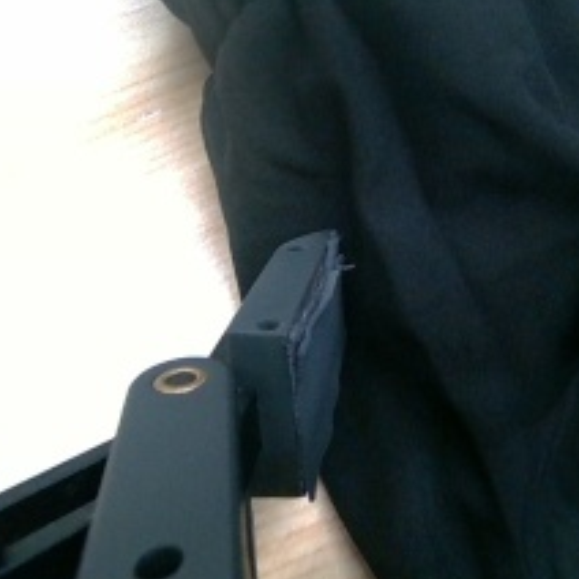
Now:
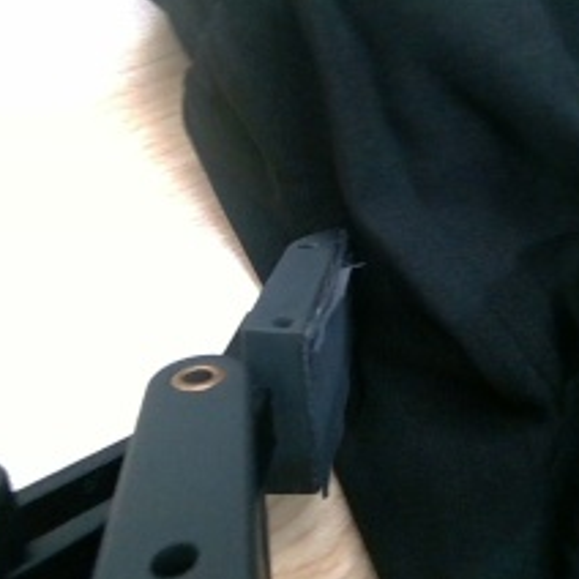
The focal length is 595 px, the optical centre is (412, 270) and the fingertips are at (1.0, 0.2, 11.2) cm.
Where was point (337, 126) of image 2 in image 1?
[346, 133]
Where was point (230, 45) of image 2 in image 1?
[249, 56]
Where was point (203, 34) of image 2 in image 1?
[223, 45]
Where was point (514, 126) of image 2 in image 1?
[513, 130]
